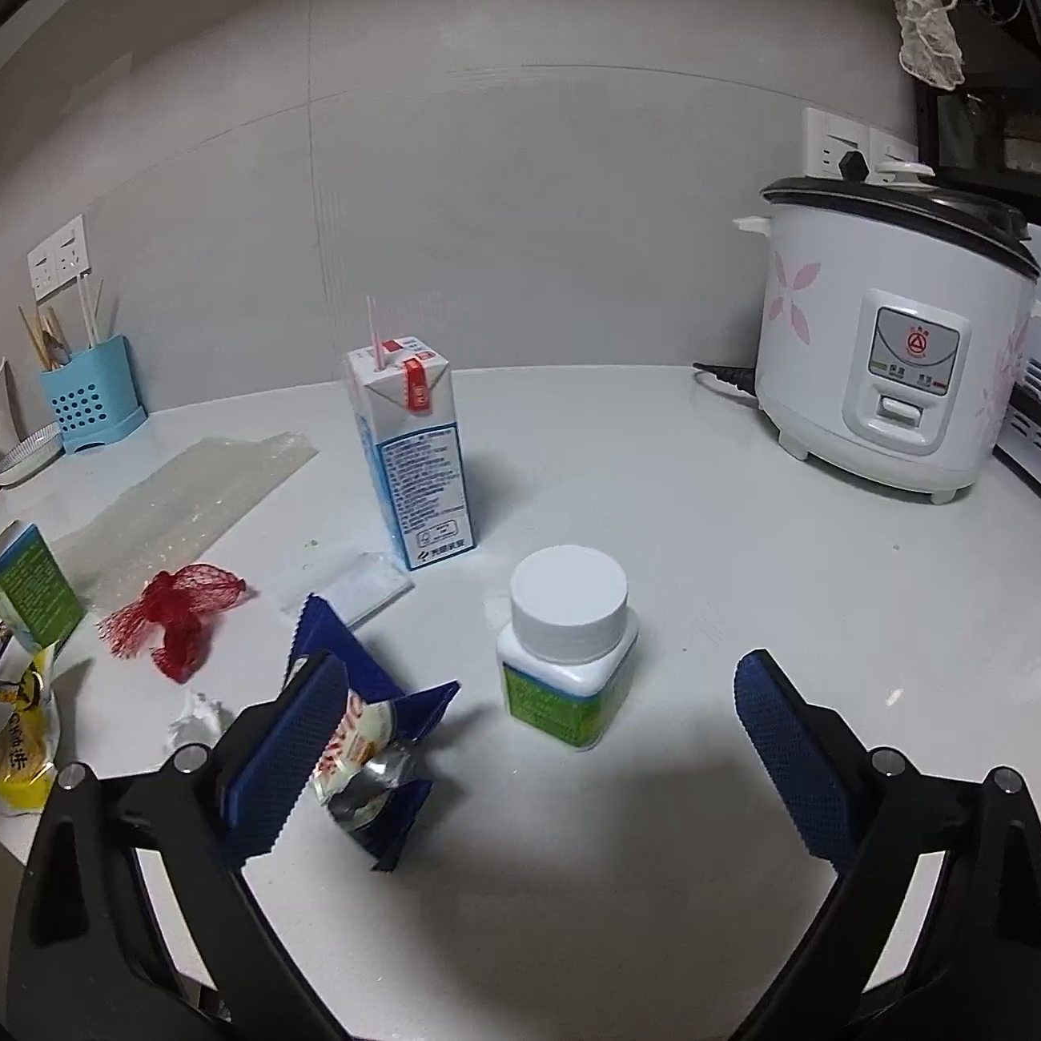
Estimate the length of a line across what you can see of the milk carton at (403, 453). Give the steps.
Physical size ≈ 4.5 cm
Opposite edges: (368, 463), (458, 440)
Size in pixels = √((458 − 368)² + (463 − 440)²) = 93 px
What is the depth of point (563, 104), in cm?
34.9
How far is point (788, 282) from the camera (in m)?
0.29
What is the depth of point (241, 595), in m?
0.24
